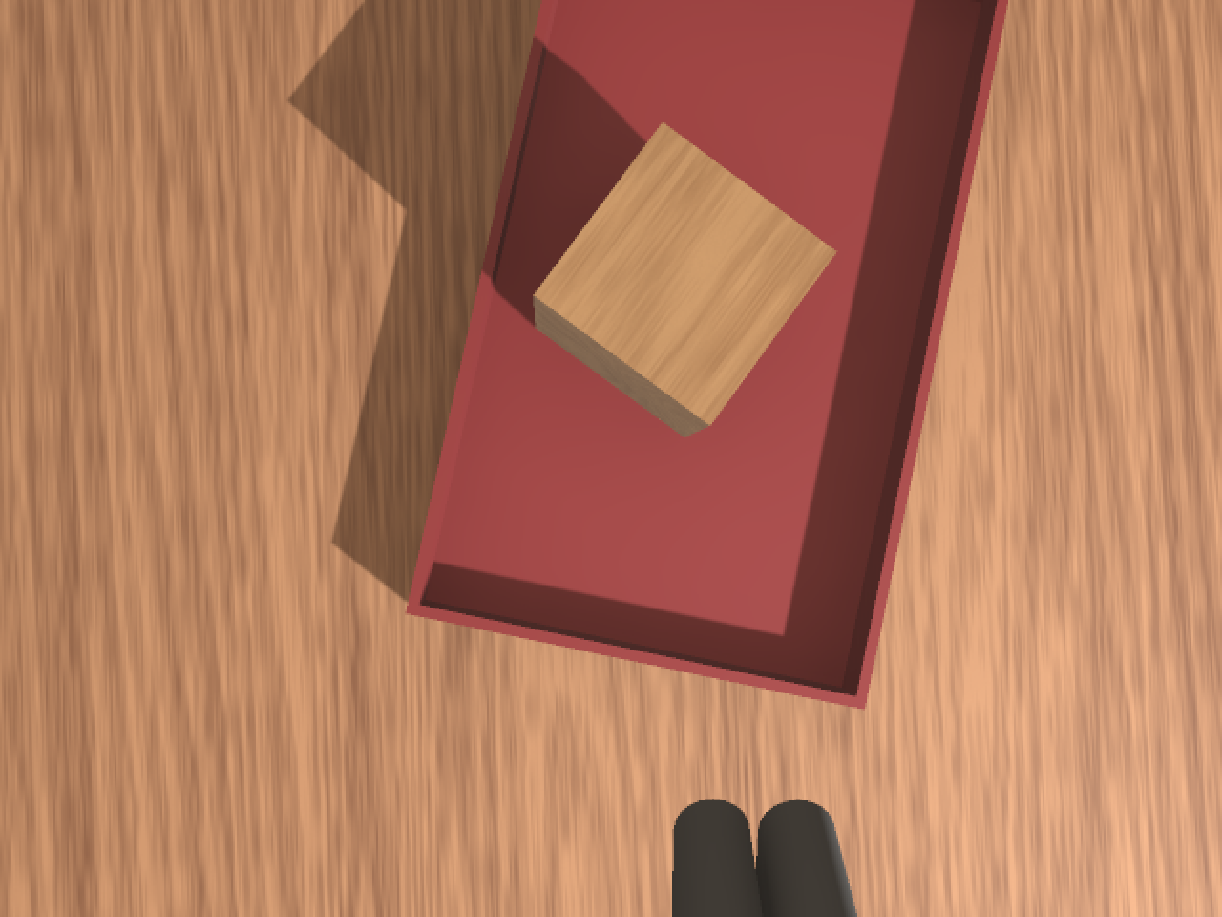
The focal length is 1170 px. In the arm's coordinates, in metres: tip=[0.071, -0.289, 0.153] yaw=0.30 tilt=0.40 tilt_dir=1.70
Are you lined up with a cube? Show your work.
Cube: pixel (678, 283)
Spot straight below the gripper: (602, 606)
Offset right in the image ≈ 0.016 m
Offset up in the image ≈ 0.086 m
Image right, in the arm's axes = (cos(yaw), sin(yaw)) = (cos(0.30), sin(0.30)) = (0.955, 0.296)
Image up, in the arm's axes = (-sin(yaw), cos(yaw)) = (-0.296, 0.955)
Move = offset right × image right + offset up × image up = 0.016 × (0.955, 0.296) + 0.086 × (-0.296, 0.955) = (-0.010, 0.087) m
Target = tip + move = (0.071, -0.289) + (-0.010, 0.087) = (0.061, -0.202) m
Length of the move = √((-0.010)² + 0.087²) = 0.088 m
Lined up (within 0.02 m)? 0.088 ≥ 0.02, so no
